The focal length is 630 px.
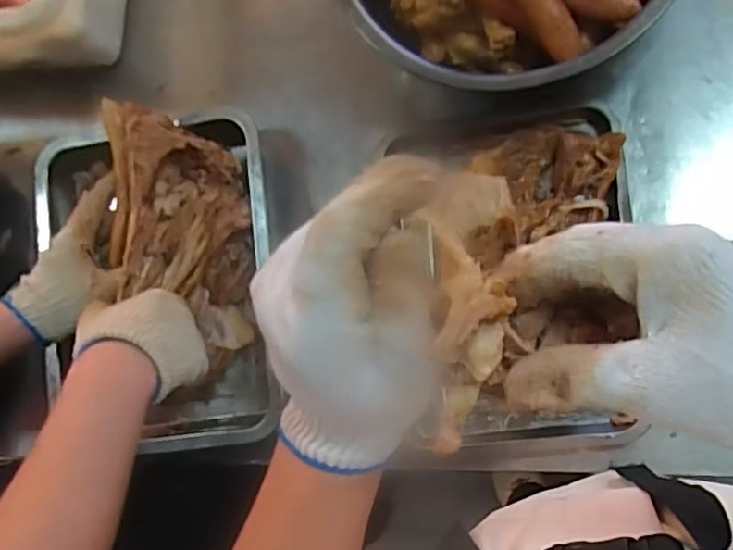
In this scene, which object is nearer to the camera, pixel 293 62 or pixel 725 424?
pixel 725 424

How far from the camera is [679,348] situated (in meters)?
0.22

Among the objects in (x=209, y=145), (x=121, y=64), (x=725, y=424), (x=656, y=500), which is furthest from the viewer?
(x=121, y=64)

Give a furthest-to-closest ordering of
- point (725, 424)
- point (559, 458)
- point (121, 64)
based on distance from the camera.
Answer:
point (121, 64)
point (559, 458)
point (725, 424)

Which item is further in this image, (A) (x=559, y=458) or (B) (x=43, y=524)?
(A) (x=559, y=458)

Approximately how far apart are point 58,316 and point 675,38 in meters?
0.66

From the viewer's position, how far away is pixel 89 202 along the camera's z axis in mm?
679

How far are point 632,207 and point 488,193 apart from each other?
0.37 metres

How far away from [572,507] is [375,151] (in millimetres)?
444

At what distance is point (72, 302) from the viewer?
65.2cm

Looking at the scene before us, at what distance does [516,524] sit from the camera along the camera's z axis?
1.488ft

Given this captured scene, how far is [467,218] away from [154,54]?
64.7 centimetres

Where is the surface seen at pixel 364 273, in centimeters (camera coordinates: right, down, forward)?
(0.1, 0.0, 24.0)

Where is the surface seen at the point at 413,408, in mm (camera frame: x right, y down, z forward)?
(22, 60, 277)

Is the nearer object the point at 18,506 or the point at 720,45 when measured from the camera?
the point at 18,506

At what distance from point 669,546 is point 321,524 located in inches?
7.86

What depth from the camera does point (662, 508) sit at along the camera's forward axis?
0.38 metres

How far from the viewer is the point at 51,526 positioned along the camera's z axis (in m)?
0.42

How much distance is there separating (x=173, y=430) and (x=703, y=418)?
0.62 meters

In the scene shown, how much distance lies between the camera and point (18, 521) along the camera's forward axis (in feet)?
1.37

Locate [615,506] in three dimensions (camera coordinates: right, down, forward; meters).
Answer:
(0.177, 0.163, 0.415)

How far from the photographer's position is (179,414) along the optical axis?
73.4cm

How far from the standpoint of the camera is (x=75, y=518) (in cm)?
43.7
